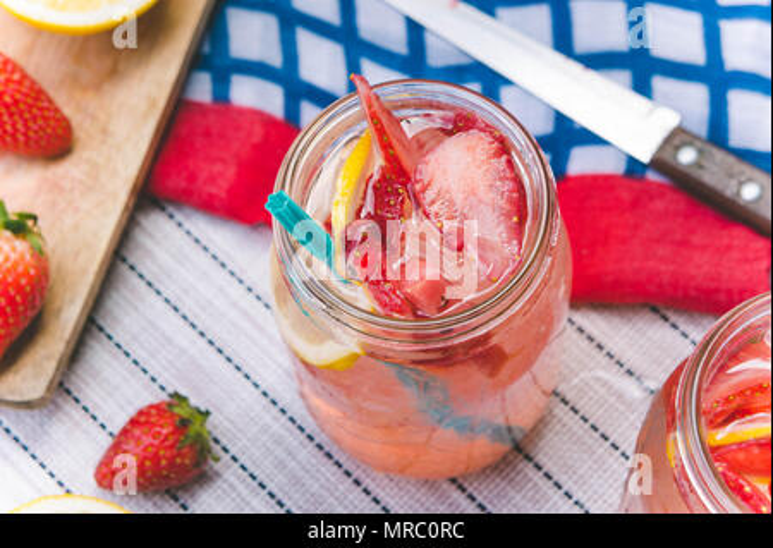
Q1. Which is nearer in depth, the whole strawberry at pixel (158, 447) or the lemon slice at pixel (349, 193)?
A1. lemon slice

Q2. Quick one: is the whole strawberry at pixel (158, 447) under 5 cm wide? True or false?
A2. true

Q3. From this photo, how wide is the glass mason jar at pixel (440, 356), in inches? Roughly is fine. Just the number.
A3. 3

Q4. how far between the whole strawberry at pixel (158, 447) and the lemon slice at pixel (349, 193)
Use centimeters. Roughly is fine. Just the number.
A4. 11

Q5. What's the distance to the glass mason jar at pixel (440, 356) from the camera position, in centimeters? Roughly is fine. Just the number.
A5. 38

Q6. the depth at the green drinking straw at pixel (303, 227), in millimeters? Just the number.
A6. 378

